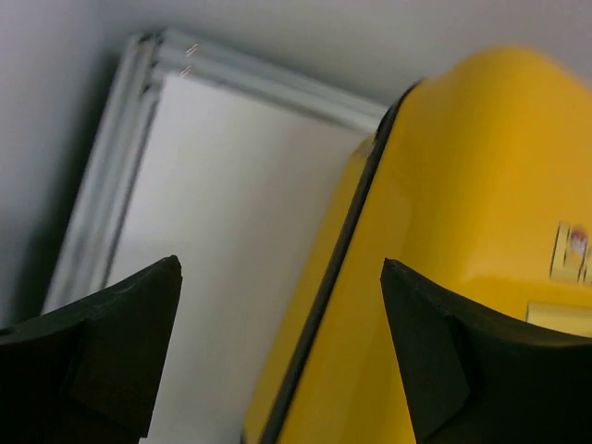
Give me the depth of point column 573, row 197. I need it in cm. 21.6
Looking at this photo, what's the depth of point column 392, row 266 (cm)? 13.5
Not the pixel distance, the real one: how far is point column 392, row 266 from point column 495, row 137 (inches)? 4.9
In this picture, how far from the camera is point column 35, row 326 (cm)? 7.9
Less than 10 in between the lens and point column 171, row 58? No
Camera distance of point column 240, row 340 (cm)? 36.7
